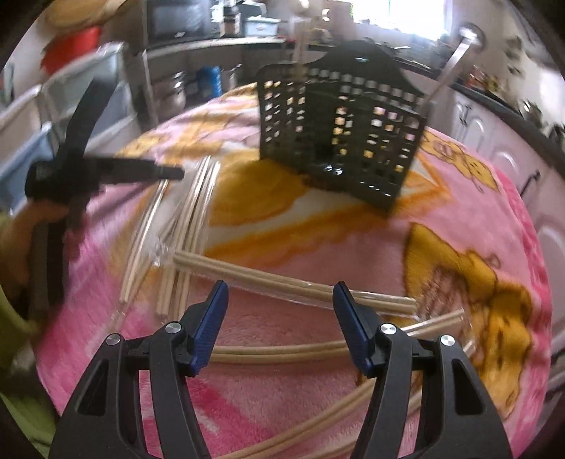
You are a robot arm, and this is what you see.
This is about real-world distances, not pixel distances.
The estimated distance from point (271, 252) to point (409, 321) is 0.123 meters.
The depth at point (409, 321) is 0.131 meters.
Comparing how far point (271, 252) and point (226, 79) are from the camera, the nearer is point (271, 252).
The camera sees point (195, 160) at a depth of 0.268 meters.
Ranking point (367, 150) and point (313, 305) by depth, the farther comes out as point (367, 150).
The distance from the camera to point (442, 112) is 1.005 meters.
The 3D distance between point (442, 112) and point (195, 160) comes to 1.617 meters.
